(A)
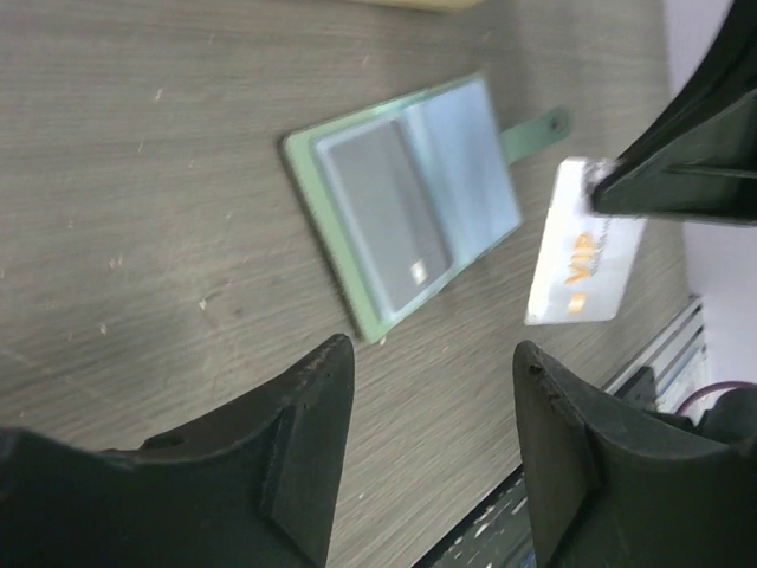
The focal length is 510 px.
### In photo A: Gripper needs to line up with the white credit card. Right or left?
right

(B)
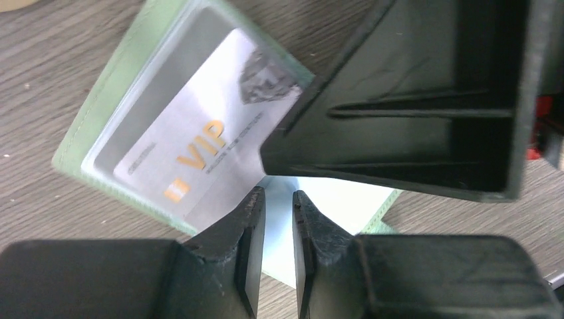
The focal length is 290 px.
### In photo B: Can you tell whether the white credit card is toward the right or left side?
left

